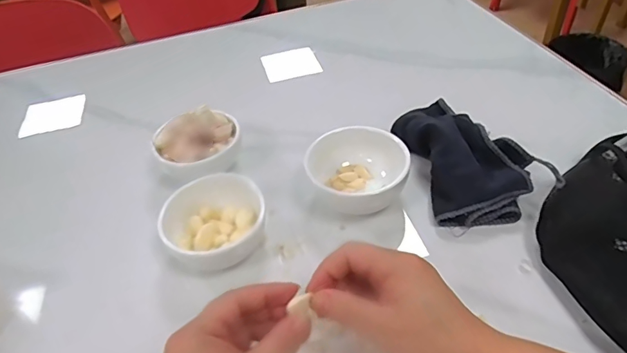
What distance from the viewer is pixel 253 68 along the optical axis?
732 mm

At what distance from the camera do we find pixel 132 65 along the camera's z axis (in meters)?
0.704

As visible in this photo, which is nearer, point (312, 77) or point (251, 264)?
point (251, 264)

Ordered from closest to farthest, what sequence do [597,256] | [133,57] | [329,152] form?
[597,256], [329,152], [133,57]

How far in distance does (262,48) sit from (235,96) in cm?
9.0

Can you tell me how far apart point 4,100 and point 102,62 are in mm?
147

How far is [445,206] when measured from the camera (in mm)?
411

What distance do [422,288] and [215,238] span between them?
0.671ft

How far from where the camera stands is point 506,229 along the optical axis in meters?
0.406

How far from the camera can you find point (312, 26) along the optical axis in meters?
0.698

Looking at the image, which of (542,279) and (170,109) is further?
(170,109)

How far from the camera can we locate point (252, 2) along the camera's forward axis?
1.249 meters

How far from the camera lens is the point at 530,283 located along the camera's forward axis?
363 millimetres

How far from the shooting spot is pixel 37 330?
1.208ft

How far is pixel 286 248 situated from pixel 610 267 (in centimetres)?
25.3

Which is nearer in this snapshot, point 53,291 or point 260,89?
point 53,291

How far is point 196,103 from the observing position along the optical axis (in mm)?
740

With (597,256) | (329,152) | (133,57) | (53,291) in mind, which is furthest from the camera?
(133,57)

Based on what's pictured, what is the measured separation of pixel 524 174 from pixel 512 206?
32mm

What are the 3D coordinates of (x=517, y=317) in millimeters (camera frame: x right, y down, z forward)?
(159, 110, 348)

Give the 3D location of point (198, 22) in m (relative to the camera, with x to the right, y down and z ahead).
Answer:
(-0.329, -0.441, 1.282)

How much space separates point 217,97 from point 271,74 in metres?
0.098

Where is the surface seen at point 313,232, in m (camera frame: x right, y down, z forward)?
(0.000, 0.053, 0.425)
